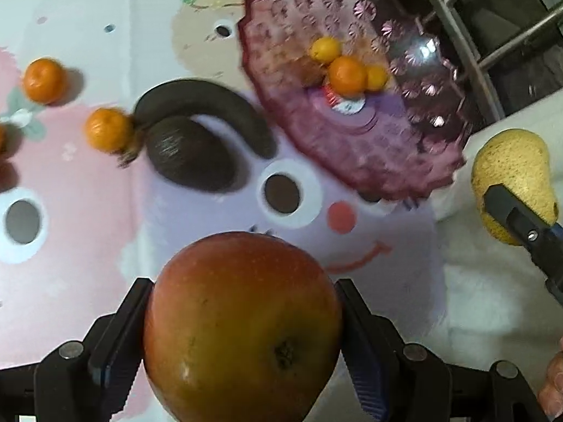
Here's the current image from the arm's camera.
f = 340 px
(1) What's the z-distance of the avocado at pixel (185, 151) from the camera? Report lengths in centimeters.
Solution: It's roughly 25.7 cm from the lens.
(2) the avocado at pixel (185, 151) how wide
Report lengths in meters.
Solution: 0.050 m wide.
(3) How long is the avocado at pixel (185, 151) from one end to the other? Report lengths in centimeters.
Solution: I make the avocado at pixel (185, 151) about 8.3 cm.
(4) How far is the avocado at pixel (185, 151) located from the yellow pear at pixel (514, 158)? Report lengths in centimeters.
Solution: My estimate is 22.8 cm.
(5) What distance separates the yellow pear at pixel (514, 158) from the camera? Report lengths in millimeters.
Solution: Around 139 mm.
